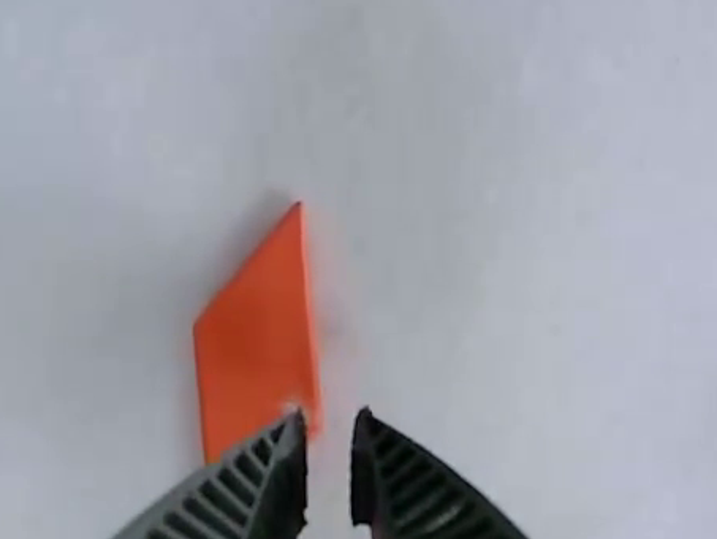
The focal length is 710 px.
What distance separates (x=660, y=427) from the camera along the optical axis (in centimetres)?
16.6

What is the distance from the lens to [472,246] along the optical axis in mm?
165

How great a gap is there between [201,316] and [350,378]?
3.7 centimetres

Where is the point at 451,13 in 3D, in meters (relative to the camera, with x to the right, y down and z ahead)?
(0.021, -0.058, 0.167)

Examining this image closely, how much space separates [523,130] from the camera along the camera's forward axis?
0.547 feet

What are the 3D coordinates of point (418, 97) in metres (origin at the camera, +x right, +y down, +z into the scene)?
(0.014, -0.039, 0.165)

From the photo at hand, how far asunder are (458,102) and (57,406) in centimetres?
11.4

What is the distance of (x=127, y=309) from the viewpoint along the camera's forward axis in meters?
0.160

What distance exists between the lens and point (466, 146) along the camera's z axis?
16.5 cm

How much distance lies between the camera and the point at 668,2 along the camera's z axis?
17.1cm

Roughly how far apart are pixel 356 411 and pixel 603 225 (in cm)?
7.1

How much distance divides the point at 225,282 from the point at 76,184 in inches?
1.54

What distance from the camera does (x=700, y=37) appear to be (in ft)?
0.562

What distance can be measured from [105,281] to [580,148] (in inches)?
4.42

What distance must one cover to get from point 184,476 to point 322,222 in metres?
0.066

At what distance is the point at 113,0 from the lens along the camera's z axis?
161 millimetres

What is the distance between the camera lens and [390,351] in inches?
6.36

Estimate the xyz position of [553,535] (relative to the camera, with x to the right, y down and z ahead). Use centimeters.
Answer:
(4.5, 6.1, 16.2)
